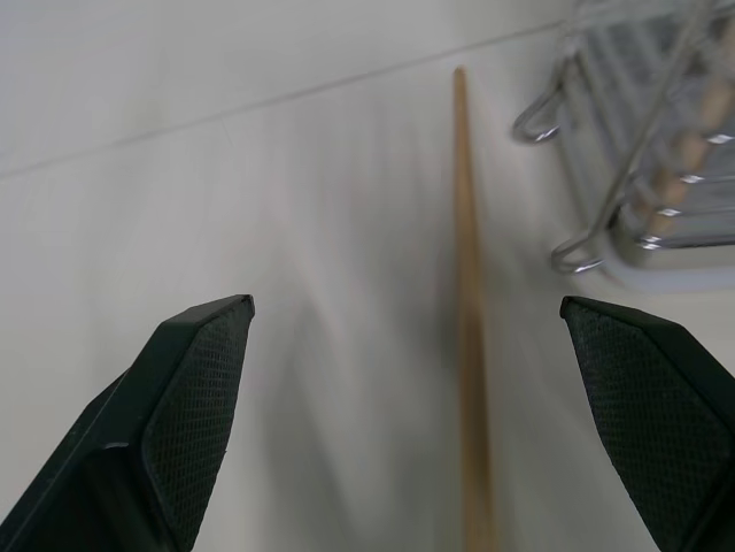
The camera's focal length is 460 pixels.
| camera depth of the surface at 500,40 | 0.203 m |
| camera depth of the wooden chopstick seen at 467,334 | 0.132 m |
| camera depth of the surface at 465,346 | 0.130 m |
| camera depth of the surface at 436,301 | 0.140 m |
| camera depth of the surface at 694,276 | 0.127 m |
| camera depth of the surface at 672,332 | 0.073 m |
